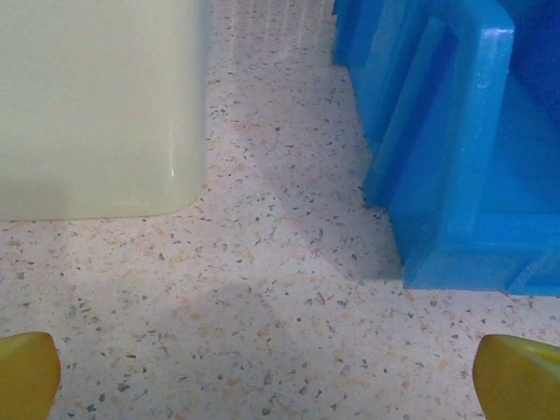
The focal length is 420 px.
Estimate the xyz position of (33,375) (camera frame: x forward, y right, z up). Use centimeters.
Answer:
(8.3, -5.0, -3.4)

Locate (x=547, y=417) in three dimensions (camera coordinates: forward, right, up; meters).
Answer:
(0.074, 0.045, -0.035)

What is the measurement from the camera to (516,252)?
146 mm

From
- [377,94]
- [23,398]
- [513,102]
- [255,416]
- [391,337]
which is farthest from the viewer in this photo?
[513,102]

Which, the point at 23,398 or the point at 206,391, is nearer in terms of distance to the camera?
the point at 23,398

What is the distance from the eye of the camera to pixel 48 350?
0.089m

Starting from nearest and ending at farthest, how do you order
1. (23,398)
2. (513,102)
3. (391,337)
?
(23,398) → (391,337) → (513,102)

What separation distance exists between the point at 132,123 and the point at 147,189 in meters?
0.038

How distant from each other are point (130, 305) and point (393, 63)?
157 mm

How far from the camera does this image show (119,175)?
17.6 centimetres

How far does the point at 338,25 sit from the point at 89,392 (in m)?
0.260

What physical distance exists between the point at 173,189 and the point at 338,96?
146 millimetres

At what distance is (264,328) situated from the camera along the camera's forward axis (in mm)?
174

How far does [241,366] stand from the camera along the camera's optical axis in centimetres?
16.2

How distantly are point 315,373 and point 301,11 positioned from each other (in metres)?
0.310

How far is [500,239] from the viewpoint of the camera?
0.144 meters

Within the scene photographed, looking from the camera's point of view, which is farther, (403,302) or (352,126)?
(352,126)

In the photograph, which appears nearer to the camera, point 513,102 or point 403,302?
point 403,302

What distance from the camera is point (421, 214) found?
0.176m

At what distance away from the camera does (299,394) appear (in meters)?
0.158

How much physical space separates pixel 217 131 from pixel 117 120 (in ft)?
0.326

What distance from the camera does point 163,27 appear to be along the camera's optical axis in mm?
132

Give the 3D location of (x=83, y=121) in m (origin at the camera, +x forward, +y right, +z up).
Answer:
(0.151, -0.073, 0.033)
